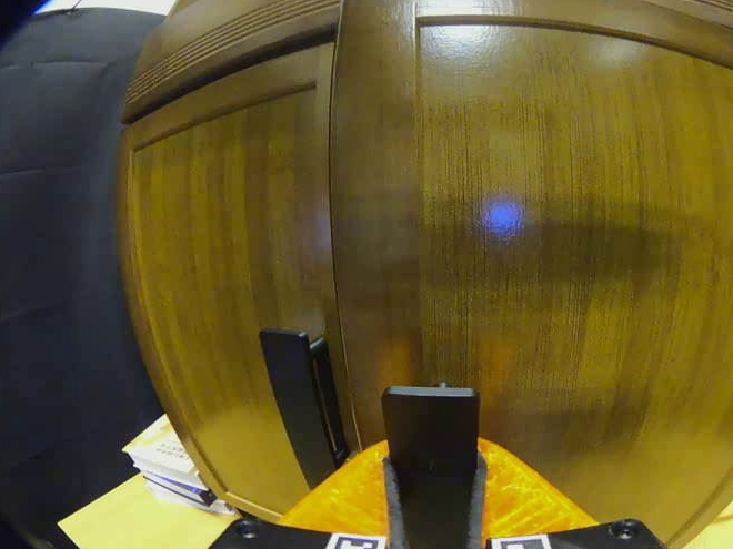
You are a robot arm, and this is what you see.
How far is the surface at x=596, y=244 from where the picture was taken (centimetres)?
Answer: 10.0 cm
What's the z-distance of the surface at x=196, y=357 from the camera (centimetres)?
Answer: 19.5 cm
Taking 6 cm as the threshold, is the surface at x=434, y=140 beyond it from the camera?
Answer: Yep
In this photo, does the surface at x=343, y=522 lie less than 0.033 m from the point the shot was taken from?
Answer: Nope
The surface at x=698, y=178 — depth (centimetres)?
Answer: 7.9 cm
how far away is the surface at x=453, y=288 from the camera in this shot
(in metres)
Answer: 0.123 m
